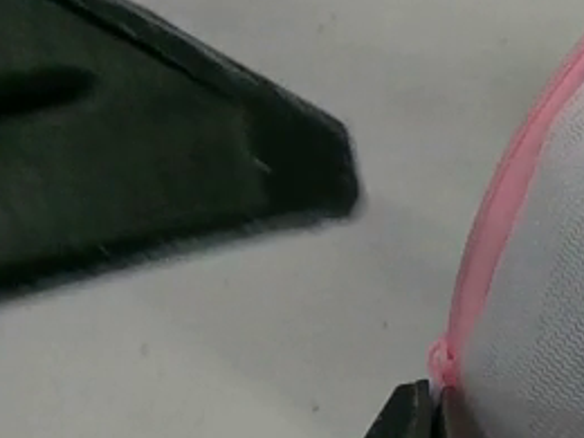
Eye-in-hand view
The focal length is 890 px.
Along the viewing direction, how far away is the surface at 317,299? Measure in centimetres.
approx. 31.8 centimetres
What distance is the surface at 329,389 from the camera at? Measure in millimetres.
approx. 309 millimetres
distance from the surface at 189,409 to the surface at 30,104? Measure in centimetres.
approx. 24.9 centimetres
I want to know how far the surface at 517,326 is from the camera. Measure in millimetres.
approx. 133 millimetres
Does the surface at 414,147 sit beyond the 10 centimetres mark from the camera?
yes
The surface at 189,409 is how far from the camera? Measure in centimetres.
approx. 34.6 centimetres
